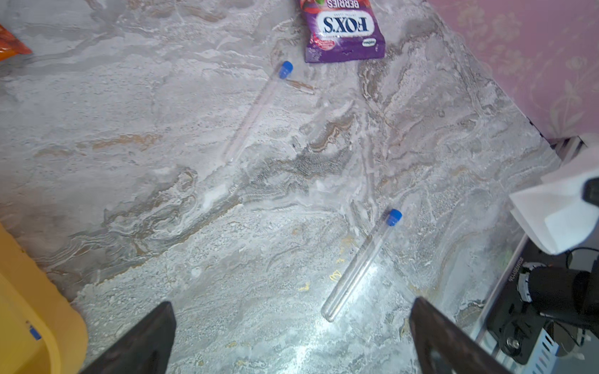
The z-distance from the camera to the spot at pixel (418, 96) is 0.40 meters.
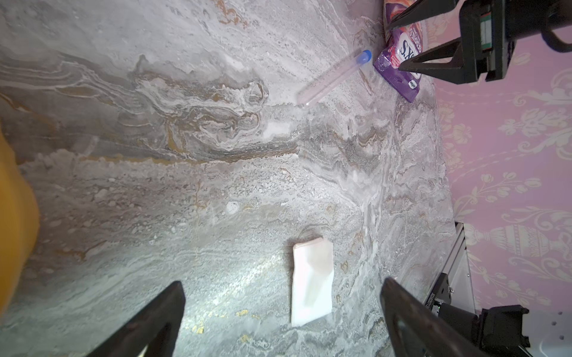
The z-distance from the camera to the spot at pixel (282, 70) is 0.21 meters.
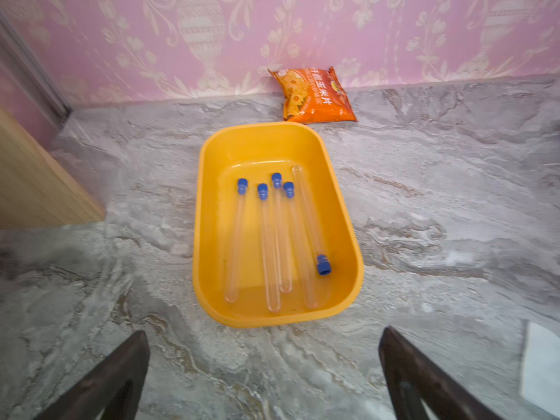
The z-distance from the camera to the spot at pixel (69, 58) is 0.40 meters.
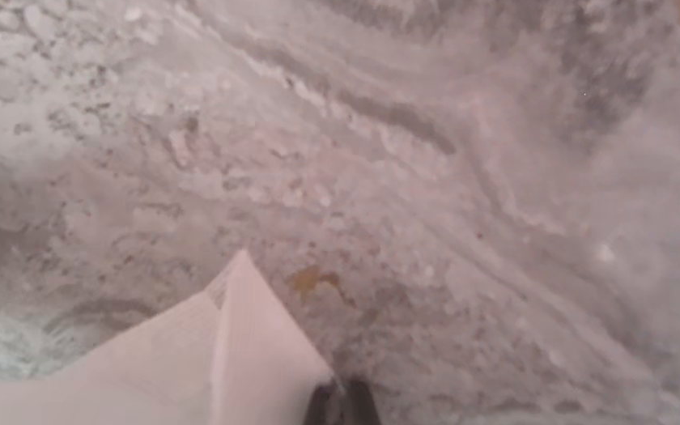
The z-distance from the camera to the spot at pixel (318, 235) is 0.09 meters.
